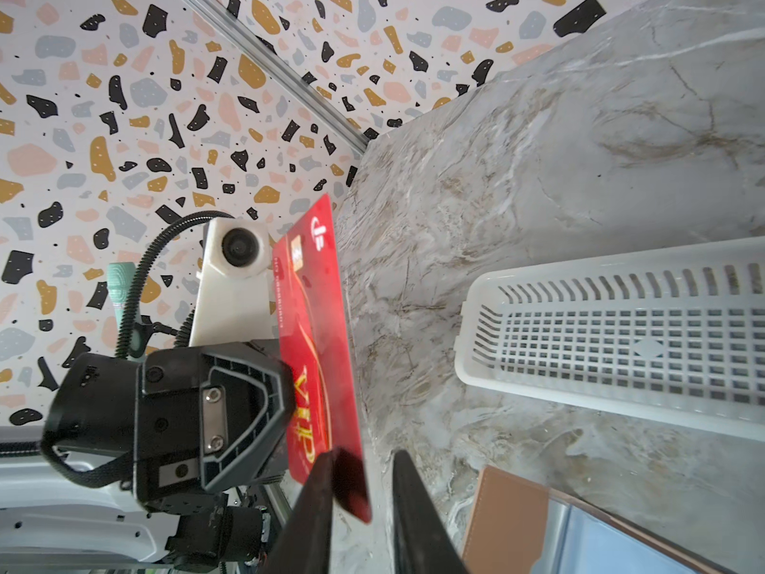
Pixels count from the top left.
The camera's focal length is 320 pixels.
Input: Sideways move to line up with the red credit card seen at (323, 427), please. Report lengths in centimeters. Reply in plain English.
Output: Roughly 1.3 centimetres left.
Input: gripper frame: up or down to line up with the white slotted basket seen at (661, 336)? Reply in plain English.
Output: Move down.
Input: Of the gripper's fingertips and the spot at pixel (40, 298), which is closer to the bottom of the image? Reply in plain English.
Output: The gripper's fingertips are closer to the bottom edge than the spot at pixel (40, 298).
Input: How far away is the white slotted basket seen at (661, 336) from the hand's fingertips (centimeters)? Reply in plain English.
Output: Something like 25.3 centimetres.
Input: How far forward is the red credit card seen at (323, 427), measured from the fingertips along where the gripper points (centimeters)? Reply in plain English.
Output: Roughly 1.0 centimetres.
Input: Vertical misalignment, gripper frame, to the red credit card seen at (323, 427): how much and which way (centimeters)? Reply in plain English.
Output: 0.5 centimetres up.
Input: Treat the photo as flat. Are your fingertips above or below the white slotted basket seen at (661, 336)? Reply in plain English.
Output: In the photo, the fingertips are below the white slotted basket seen at (661, 336).
